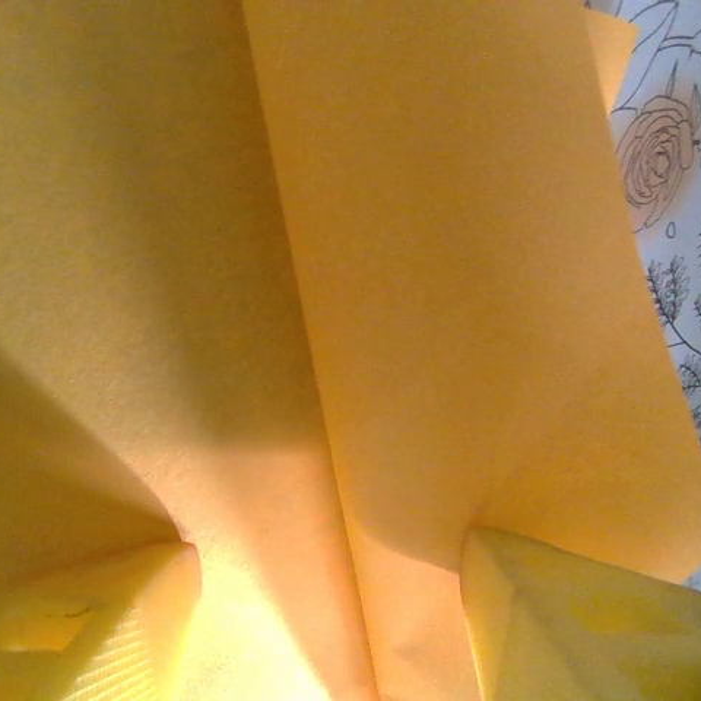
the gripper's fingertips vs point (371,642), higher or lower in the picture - higher
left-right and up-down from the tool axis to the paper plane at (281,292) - left: 0.6 cm, up: 4.4 cm
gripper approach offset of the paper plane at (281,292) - 0.6 cm
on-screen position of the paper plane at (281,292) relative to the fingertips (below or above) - above
